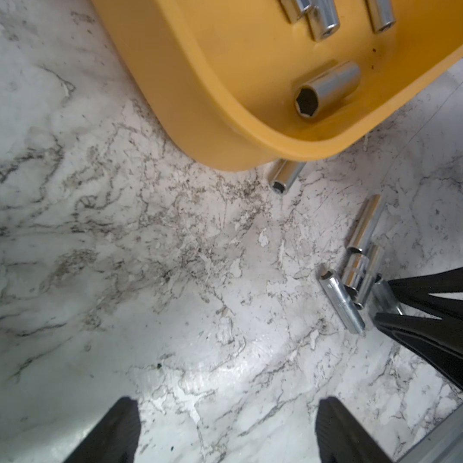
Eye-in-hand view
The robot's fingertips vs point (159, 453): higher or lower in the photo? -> higher
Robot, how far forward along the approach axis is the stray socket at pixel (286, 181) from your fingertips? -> 0.101 metres
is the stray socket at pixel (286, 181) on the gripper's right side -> yes
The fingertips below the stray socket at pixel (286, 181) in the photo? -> yes
